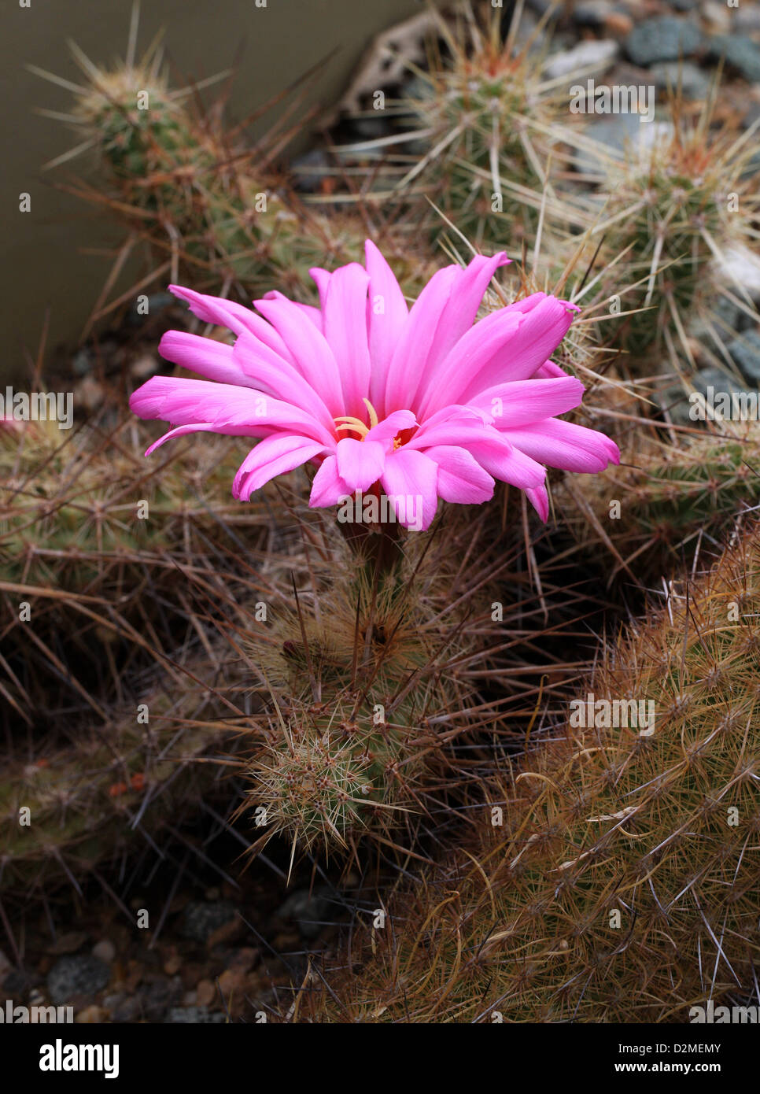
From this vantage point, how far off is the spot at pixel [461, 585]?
around 12.3 inches
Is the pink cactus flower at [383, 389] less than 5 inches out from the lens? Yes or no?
no
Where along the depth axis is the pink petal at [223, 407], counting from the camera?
around 9.9 inches
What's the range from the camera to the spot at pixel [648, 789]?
around 10.7 inches
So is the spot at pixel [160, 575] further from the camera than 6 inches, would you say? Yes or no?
yes
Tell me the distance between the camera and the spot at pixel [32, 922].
around 13.9 inches
